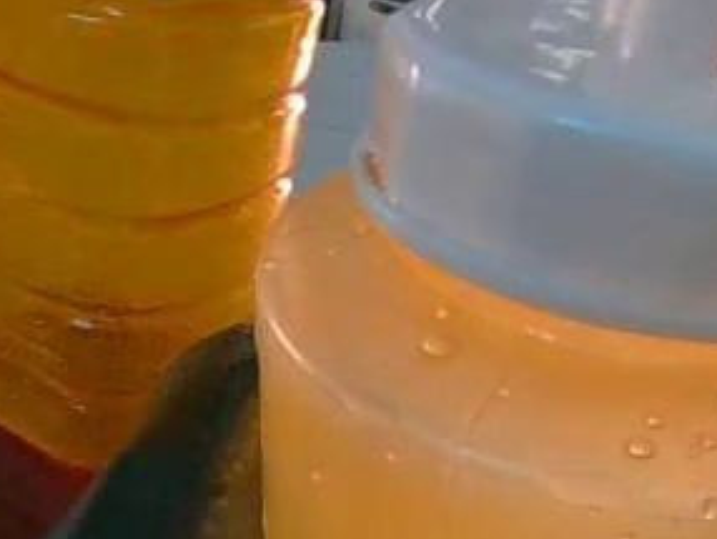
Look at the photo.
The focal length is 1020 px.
Q: Give me the depth of the point at (x=389, y=154).
A: Approx. 6.4 centimetres
Q: Distance from camera to the point at (x=612, y=204): does it exceed 3 centimetres? Answer yes or no.
A: Yes
Q: Estimate how far from the lens the point at (x=51, y=480) is.
A: Approx. 17.8 centimetres
Q: Would you say the point at (x=332, y=312) sits under 5 centimetres away from the camera? Answer yes or no.
A: No
